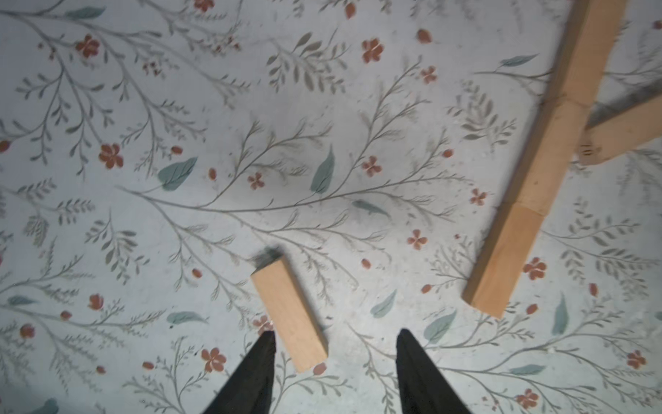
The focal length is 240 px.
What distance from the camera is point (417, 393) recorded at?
7.2 centimetres

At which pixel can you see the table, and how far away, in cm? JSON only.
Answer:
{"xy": [136, 212], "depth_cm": 18.4}

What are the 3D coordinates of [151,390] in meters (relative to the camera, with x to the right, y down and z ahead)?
(-0.137, 0.131, 0.191)

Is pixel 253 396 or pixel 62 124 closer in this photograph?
pixel 253 396

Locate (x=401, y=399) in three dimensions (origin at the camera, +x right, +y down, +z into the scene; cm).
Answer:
(2.5, 6.3, 8.7)

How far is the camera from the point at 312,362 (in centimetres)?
17.6

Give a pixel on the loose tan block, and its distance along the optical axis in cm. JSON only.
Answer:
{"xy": [289, 312], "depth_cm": 17.2}

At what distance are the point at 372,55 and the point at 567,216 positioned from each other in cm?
18.4

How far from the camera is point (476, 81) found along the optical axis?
0.177 m

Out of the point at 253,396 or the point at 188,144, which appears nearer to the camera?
the point at 253,396

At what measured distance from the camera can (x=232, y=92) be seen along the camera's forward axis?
0.179 m

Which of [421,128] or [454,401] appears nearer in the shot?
[454,401]

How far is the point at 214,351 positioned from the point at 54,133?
0.628 feet

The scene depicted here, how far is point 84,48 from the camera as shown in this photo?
0.179 metres

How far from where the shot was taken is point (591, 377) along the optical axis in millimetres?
187

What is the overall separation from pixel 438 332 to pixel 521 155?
138 millimetres

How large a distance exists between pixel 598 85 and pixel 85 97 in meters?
0.364

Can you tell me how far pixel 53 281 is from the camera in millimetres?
187

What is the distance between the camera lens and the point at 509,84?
177mm
